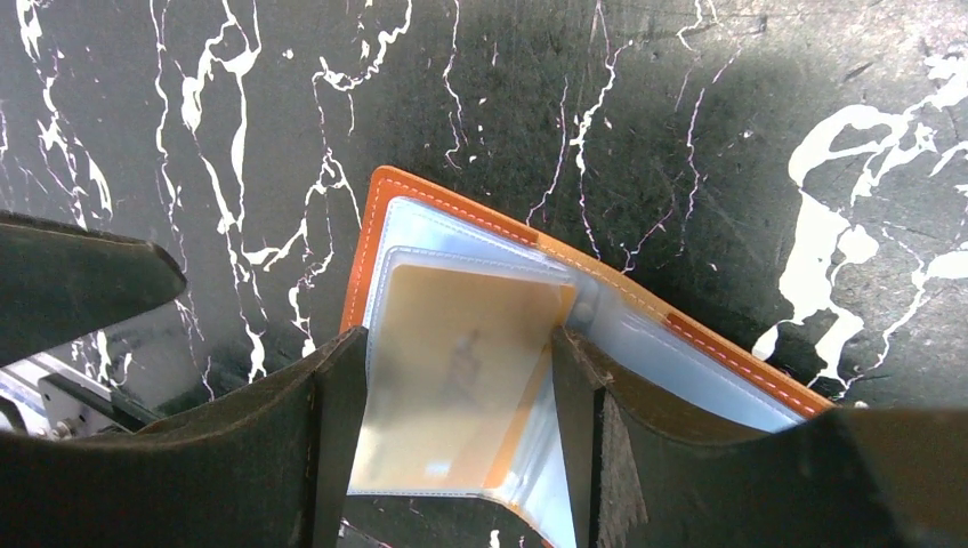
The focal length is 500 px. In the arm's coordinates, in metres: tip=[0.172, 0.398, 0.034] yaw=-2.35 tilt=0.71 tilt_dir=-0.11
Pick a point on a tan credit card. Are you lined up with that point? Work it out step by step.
Tan credit card: pixel (465, 324)
Where the gripper would land if lowered straight down: (458, 337)
Offset right in the picture ≈ 0.006 m
Offset up in the picture ≈ 0.008 m
Picture right, in the arm's axes = (cos(yaw), sin(yaw)) = (cos(-2.35), sin(-2.35)) = (-0.703, -0.711)
Picture up, in the arm's axes = (-sin(yaw), cos(yaw)) = (0.711, -0.703)
Move = offset right · picture right + offset up · picture up = 0.006 · (-0.703, -0.711) + 0.008 · (0.711, -0.703) = (0.001, -0.010) m
Target = tip + move = (0.172, 0.398) + (0.001, -0.010) = (0.173, 0.388) m
Distance to move = √(0.001² + (-0.010)²) = 0.010 m
Lined up (within 0.02 m)? 0.010 < 0.02, so yes
